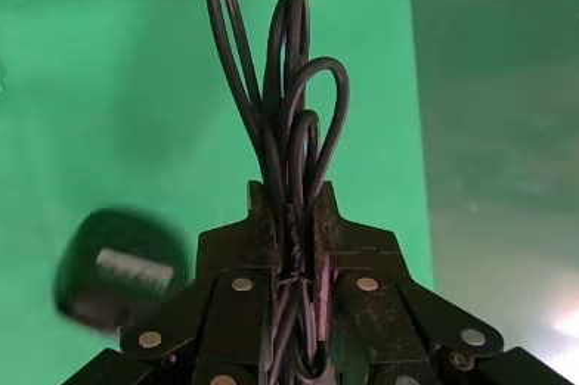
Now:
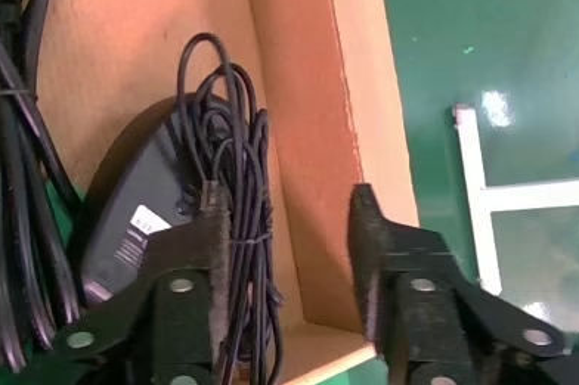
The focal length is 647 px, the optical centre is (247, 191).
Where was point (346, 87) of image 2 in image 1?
out of view
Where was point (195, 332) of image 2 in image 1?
on the gripper
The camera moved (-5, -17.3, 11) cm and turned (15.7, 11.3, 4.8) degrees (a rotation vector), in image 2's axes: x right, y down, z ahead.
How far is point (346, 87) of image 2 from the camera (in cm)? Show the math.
Match in image 1: out of view, so can't triangulate
Depth ~ 28.2 cm
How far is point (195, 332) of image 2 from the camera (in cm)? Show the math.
Match in image 1: it moves with the camera, so can't triangulate
Depth ~ 9.5 cm
